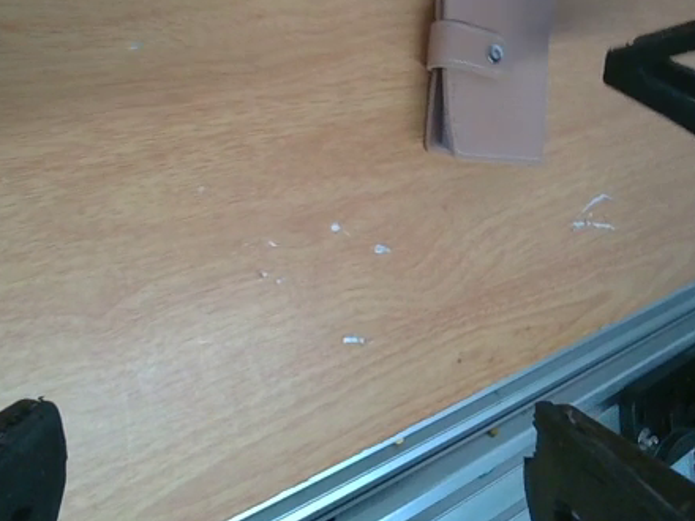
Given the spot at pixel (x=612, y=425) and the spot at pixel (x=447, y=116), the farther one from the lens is the spot at pixel (x=612, y=425).
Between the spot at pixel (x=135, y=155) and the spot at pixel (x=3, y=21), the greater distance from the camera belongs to the spot at pixel (x=135, y=155).
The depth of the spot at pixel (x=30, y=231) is 20.7 cm.
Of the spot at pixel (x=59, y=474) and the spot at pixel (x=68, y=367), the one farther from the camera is the spot at pixel (x=68, y=367).
